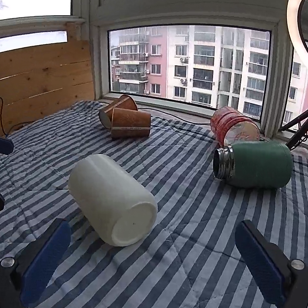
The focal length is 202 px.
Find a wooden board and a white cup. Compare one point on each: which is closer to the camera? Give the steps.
Wooden board: at (37, 80), depth ~ 58.2 cm
White cup: at (112, 199), depth ~ 18.7 cm
Comparison: 18.7 < 58.2
Closer to the camera: white cup
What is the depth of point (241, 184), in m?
0.288
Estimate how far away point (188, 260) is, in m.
0.195
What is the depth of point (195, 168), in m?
0.350
